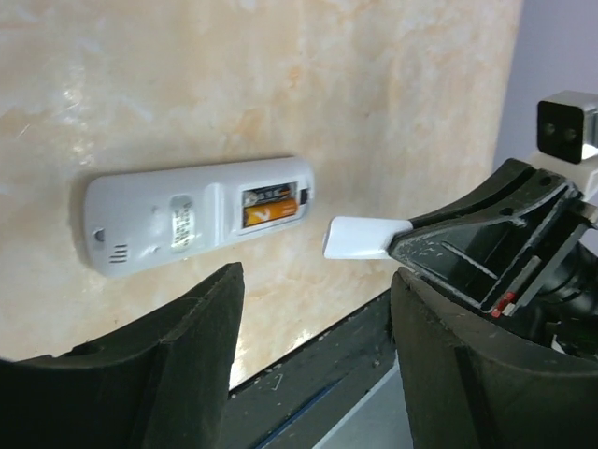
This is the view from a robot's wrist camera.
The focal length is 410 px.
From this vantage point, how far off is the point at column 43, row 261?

About 0.168 m from the camera.

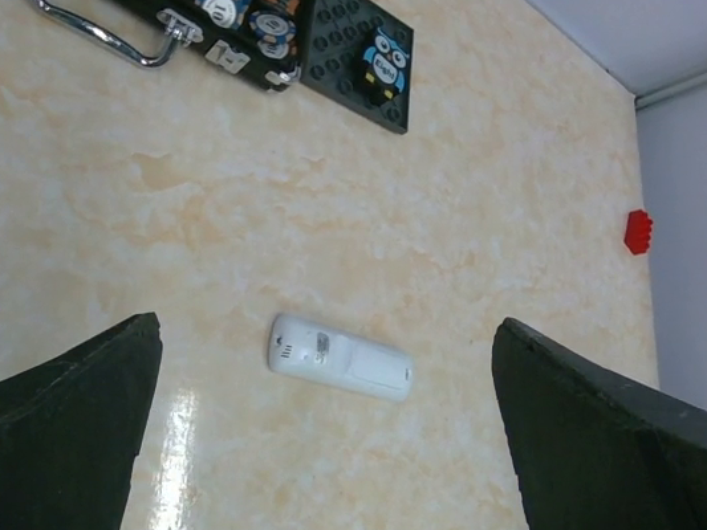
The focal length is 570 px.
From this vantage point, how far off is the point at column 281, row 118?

About 0.494 m from the camera.

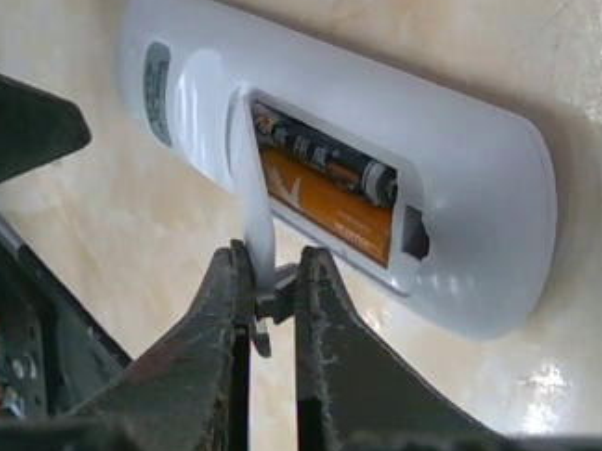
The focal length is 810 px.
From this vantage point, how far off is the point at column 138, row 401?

About 0.081 m from the camera.

